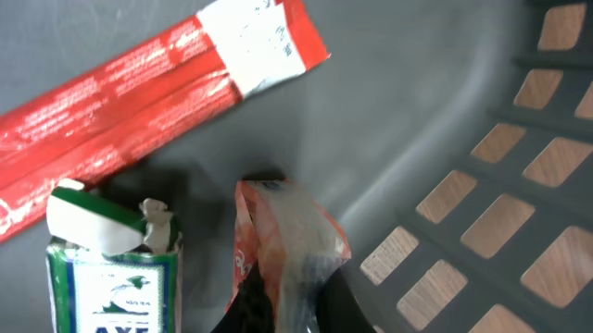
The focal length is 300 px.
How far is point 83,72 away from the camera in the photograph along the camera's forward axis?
0.277ft

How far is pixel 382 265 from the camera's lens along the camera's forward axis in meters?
0.13

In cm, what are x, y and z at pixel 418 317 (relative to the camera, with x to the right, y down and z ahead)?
(4.3, 5.4, 10.8)

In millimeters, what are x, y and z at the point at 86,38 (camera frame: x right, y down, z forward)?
(-59, -36, 82)

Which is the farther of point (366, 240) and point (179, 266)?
point (366, 240)

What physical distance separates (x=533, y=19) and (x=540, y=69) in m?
0.02

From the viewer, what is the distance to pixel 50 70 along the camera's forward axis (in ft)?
0.27

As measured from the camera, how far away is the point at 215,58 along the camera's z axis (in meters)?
0.09

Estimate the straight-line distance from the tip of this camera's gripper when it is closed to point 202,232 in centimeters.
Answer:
4.4

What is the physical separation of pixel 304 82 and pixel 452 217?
8.1 cm

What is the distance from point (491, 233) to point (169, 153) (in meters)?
0.12

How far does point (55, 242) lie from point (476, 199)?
143 mm

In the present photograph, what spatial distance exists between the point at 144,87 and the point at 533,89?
15.2 centimetres

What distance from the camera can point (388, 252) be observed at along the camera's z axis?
12.8 centimetres

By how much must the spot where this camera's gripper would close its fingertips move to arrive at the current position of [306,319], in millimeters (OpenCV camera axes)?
(3, -1, -31)

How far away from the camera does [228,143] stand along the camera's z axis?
109 millimetres

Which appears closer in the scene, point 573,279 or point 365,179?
point 573,279

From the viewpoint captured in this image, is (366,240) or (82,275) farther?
(366,240)

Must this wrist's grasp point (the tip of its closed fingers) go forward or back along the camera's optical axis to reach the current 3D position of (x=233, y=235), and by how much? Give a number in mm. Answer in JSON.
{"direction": "forward", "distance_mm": 29}

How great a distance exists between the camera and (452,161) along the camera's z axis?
0.14 m

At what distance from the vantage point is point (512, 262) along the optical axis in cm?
10.2

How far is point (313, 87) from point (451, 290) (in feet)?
0.29

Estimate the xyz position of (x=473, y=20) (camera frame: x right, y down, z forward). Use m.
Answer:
(0.075, -0.063, 0.128)

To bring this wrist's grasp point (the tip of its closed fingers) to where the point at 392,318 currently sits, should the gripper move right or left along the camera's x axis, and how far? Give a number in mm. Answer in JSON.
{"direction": "right", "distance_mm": 36}

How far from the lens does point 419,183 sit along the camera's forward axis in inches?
5.41
